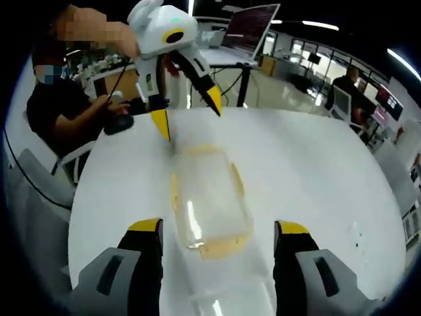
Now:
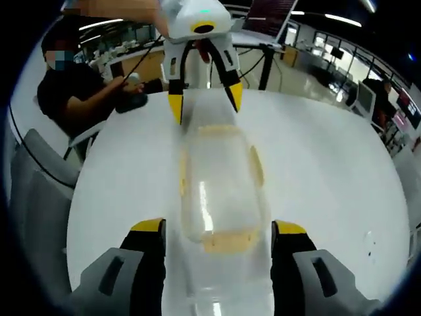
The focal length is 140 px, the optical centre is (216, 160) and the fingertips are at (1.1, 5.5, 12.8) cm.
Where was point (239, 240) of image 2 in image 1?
[229, 244]
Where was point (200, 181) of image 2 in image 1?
[189, 196]
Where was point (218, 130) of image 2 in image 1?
[202, 149]
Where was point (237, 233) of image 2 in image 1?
[226, 238]
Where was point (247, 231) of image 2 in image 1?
[234, 236]
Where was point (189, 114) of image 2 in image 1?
[175, 135]
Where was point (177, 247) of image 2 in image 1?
[176, 255]
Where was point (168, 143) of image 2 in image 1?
[156, 164]
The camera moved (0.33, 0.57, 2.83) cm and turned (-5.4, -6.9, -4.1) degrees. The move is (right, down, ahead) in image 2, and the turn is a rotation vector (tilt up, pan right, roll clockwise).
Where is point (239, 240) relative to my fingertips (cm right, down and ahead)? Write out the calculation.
In image 1: (229, 244)
Lens distortion: too large to triangulate
Estimated depth ≈ 14.7 cm
Right of the camera ≈ 2.8 cm
Down from the camera ≈ 9.7 cm
From the fingertips = (right, down, depth) - fingertips = (2.8, 9.7, 14.7) - (1.1, 5.5, 12.8) = (1.7, 4.2, 1.9) cm
Between the fingers? no
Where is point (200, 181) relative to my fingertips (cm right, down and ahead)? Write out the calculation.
In image 1: (189, 196)
Lens distortion: small
With the camera's turn undone = (189, 196) rotated by (5.4, 6.9, 4.1) degrees = (205, 180)
Shift in x = 205 - 200 = 5 px, too small to triangulate
Estimated depth ≈ 19.3 cm
Right of the camera = (x - centre x) * depth / focal length = (200 - 216) * 19.3 / 140 = -2.2 cm
Down from the camera = (y - centre y) * depth / focal length = (181 - 160) * 19.3 / 140 = 2.9 cm
From the fingertips = (right, down, depth) - fingertips = (-2.2, 2.9, 19.3) - (1.1, 5.5, 12.8) = (-3.3, -2.6, 6.5) cm
Between the fingers? no
